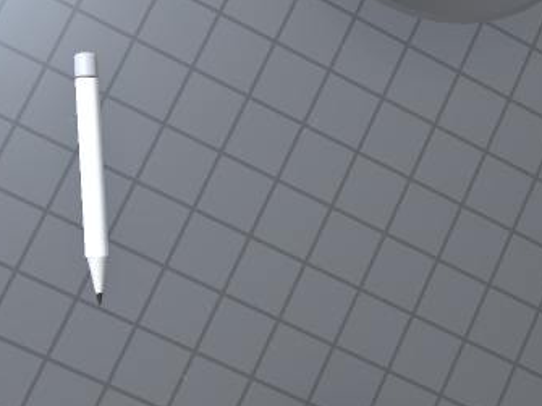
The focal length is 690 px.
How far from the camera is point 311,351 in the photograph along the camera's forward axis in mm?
329

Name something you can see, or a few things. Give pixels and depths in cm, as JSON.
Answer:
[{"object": "pen", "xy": [91, 167], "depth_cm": 30.3}]

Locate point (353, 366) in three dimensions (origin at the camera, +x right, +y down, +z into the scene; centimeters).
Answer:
(3.9, 7.8, 33.2)

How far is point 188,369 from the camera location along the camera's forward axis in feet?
1.050

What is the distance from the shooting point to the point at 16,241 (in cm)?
30.8

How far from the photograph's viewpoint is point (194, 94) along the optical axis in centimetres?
32.0

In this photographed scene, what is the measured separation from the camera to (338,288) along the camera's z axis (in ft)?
1.086

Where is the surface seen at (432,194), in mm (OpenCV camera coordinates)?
(79, -4, 338)

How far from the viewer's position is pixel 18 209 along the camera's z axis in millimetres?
308

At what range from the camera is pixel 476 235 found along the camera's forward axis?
1.121 ft

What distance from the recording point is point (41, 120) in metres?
0.310
